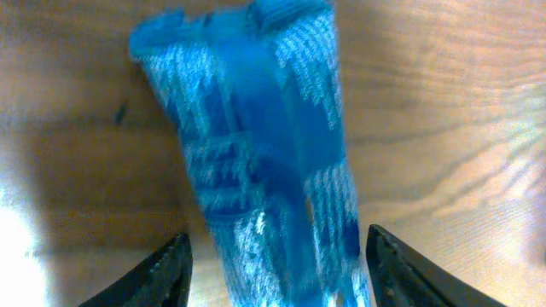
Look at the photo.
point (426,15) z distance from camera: 14.7cm
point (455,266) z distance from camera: 20.0cm
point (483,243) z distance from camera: 22.0cm
